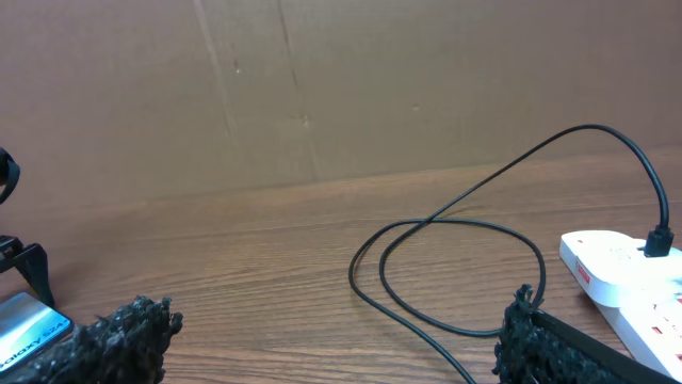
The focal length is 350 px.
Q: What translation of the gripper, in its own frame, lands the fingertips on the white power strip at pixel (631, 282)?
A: 0.214 metres to the right, 0.094 metres down and 0.131 metres forward
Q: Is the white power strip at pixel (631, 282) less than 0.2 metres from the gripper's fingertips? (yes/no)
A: no
